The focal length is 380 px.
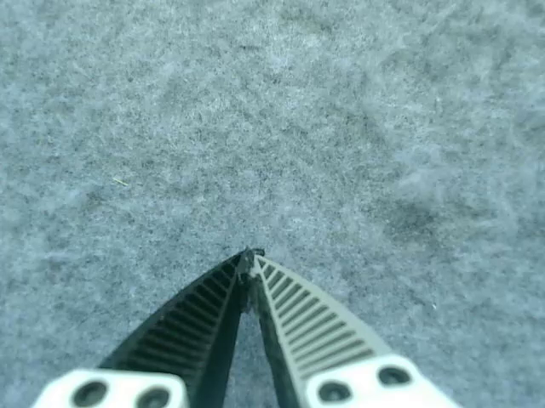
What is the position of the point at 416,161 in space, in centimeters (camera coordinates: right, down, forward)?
(5.2, -1.5, 13.9)

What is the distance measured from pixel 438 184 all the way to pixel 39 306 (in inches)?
5.96

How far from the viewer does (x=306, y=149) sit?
0.142 meters

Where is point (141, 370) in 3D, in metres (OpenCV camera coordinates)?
(-0.027, 0.034, 0.078)

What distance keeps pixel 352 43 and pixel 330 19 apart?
0.49 inches

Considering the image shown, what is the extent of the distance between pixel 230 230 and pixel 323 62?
72 millimetres

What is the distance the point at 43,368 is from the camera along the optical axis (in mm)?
138

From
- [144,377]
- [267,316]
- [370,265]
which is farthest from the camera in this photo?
[370,265]

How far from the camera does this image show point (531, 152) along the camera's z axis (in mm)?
138

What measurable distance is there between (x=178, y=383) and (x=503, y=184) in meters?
0.126

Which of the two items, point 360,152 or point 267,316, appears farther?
point 360,152

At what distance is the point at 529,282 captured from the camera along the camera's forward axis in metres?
0.133

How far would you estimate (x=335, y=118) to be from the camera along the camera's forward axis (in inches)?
5.62

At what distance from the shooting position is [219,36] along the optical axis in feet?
0.488

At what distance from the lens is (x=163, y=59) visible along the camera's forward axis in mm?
149

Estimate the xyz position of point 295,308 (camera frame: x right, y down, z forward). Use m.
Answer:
(0.006, 0.027, 0.100)

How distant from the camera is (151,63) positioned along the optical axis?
14.9cm

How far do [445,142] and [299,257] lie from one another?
68mm

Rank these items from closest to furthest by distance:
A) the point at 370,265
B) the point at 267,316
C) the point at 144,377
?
the point at 144,377, the point at 267,316, the point at 370,265

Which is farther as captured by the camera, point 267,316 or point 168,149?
point 168,149

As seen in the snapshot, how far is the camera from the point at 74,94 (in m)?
0.150

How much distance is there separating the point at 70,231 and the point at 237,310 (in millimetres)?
73

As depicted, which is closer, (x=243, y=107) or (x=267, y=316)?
(x=267, y=316)
